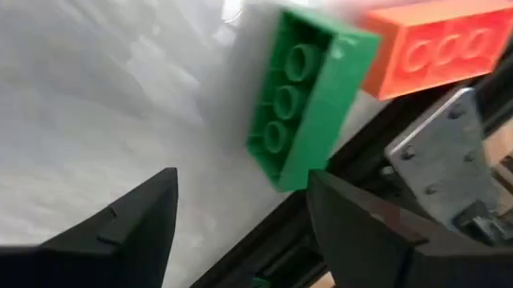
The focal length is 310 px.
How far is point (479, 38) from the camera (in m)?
0.134
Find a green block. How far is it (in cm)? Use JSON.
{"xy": [307, 91], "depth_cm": 11.1}
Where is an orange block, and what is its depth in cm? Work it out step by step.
Pixel: (441, 39)
Edge pixels: (435, 1), (448, 83)
Size in the image = √((448 - 435)² + (83 - 1)²) = 83 px
Real size ≈ 3.7 cm
Depth = focal length · real size / size in the image = 310 · 3.7 / 83 = 13.8 cm
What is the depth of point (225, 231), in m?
0.180
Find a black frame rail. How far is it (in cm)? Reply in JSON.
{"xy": [294, 253], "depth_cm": 18.8}
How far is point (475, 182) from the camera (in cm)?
21.7
